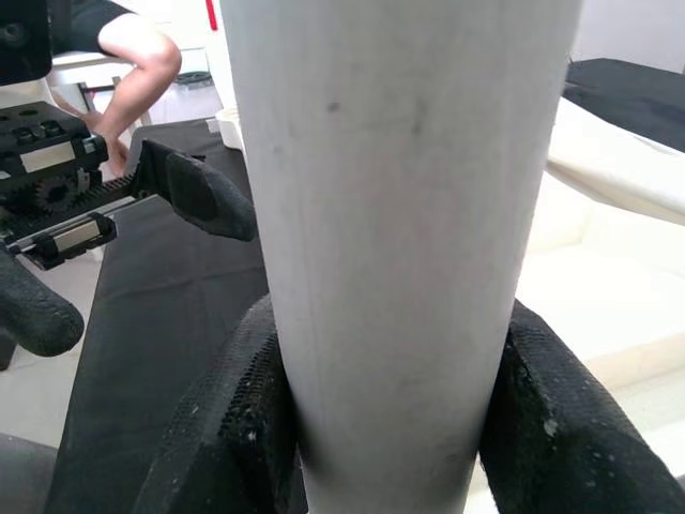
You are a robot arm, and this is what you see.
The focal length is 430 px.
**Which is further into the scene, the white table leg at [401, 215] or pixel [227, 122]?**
Pixel [227, 122] lies farther out.

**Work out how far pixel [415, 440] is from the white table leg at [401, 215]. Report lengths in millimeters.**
It comes to 34 mm.

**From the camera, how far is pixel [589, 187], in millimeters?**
It's 365 mm away.

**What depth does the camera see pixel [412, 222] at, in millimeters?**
50 mm, roughly.

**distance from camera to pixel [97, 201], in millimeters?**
It's roughly 196 mm from the lens.

